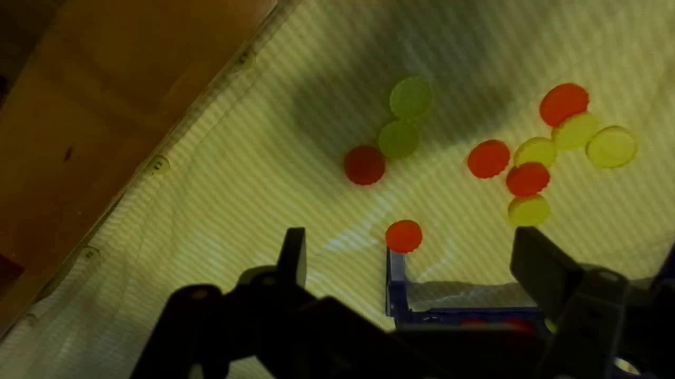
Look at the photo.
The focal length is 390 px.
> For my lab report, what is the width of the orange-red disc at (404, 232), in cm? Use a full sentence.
A grasp on the orange-red disc at (404, 232) requires a jaw opening of about 3.2cm.
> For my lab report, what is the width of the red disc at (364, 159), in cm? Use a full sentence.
A grasp on the red disc at (364, 159) requires a jaw opening of about 3.1cm.
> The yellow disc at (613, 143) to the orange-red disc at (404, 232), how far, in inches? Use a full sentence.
Between the yellow disc at (613, 143) and the orange-red disc at (404, 232), the distance is 6.7in.
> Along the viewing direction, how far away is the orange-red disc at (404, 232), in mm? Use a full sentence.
The depth of the orange-red disc at (404, 232) is 335mm.
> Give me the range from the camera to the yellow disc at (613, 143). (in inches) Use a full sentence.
The estimated depth of the yellow disc at (613, 143) from the camera is 11.2in.
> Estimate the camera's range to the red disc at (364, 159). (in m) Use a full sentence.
Along the camera's viewing axis, the red disc at (364, 159) is 0.298m out.
